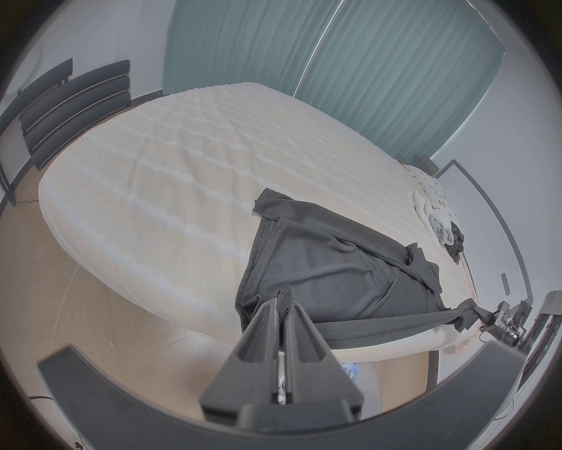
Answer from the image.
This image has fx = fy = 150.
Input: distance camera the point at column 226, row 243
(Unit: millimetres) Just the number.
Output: 201
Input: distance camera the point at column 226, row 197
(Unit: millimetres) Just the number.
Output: 242
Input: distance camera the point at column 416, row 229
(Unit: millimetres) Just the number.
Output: 470
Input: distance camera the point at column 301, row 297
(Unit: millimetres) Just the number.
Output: 187
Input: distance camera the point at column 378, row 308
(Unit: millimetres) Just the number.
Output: 215
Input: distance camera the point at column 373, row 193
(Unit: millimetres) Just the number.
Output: 471
